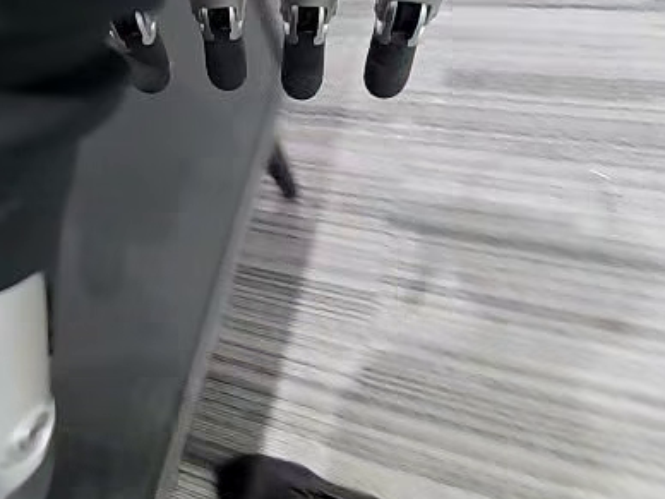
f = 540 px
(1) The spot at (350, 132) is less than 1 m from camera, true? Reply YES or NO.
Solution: YES
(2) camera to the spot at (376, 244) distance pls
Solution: Somewhere near 65.0 cm.
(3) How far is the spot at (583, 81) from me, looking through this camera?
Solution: Depth: 66.6 cm.
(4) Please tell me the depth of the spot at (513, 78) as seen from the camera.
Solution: Its depth is about 68.1 cm.
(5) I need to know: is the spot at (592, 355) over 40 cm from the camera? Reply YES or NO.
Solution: YES
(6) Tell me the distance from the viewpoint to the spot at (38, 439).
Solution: 8.1 cm, roughly.
